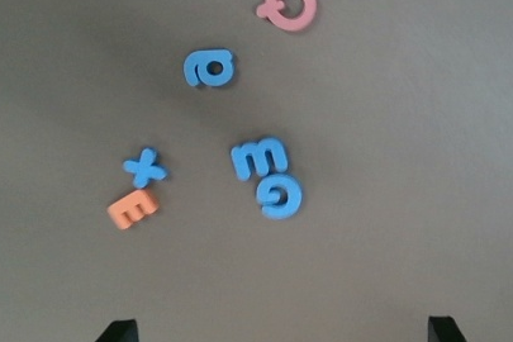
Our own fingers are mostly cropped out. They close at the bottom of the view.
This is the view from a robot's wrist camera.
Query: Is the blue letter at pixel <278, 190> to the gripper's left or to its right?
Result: Left.
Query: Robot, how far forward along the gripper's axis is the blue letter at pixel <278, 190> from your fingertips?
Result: 188 mm.
